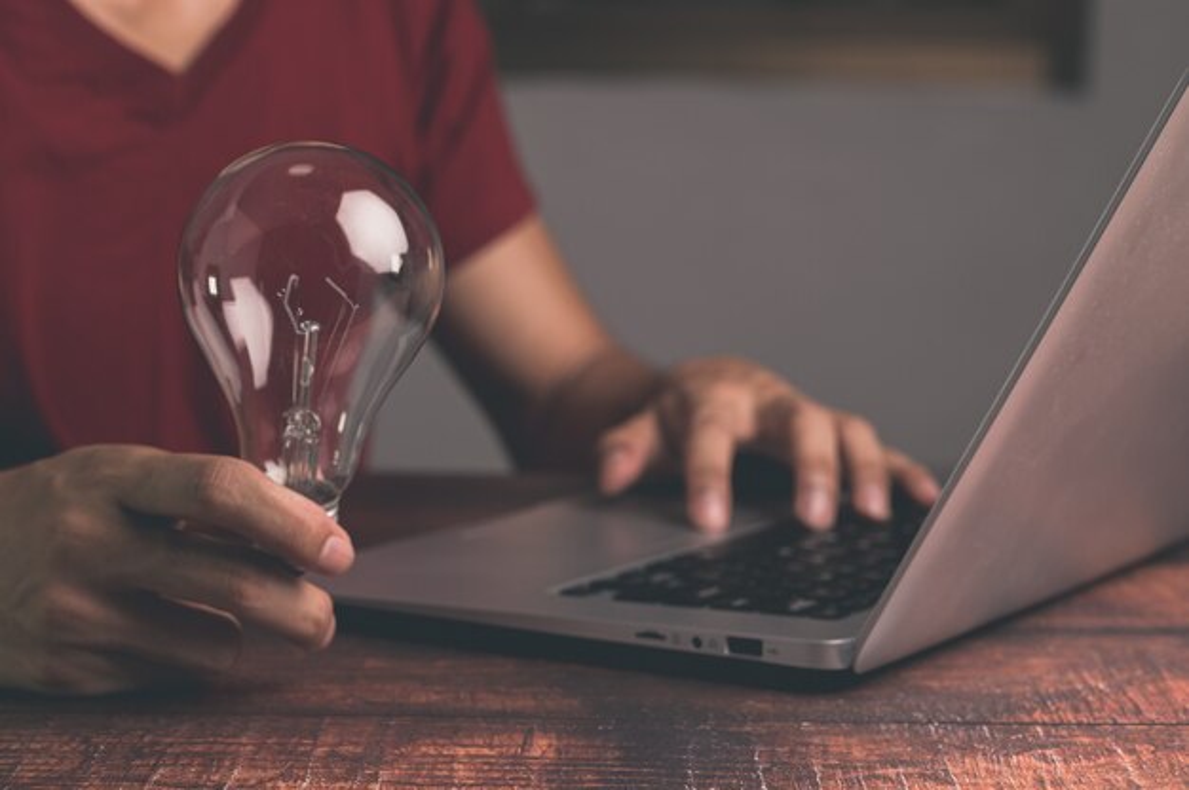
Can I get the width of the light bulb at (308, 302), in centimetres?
6.3 centimeters
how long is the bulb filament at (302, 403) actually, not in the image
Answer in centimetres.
5.5 centimeters
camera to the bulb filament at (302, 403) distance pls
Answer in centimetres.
60.3 centimeters
